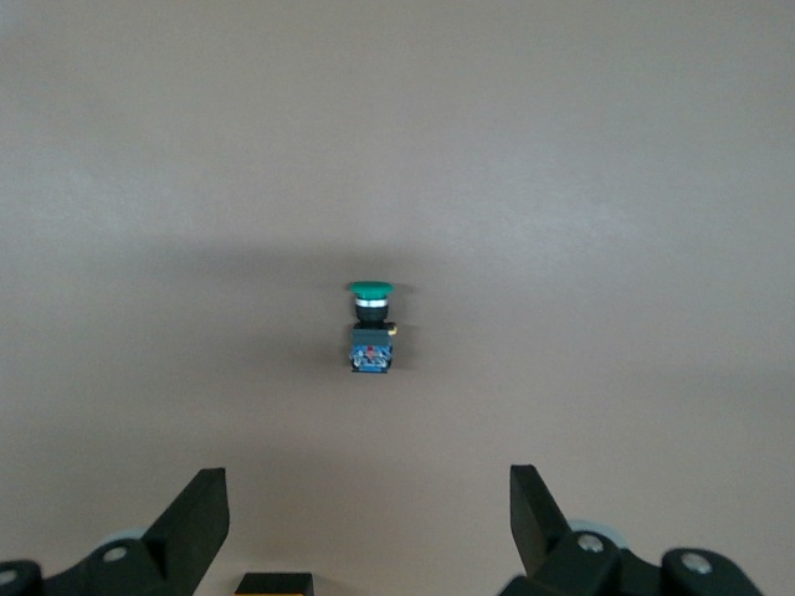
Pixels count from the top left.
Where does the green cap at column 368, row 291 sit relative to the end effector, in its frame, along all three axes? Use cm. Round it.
1 left, then 4 up, then 25 forward
